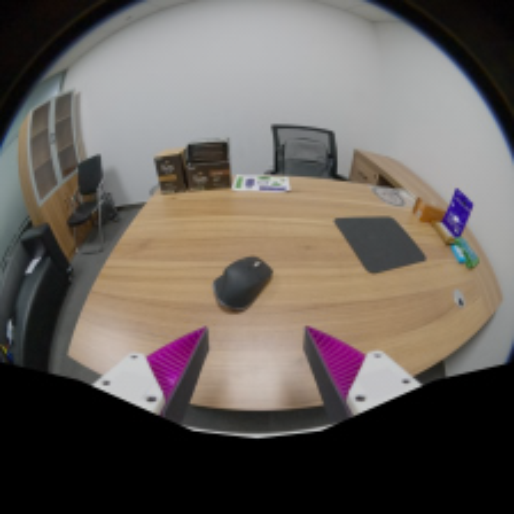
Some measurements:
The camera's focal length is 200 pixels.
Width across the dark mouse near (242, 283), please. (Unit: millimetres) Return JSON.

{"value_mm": 70}

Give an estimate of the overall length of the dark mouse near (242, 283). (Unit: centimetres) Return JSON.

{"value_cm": 10.7}

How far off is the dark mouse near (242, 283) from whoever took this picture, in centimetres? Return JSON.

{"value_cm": 32.7}

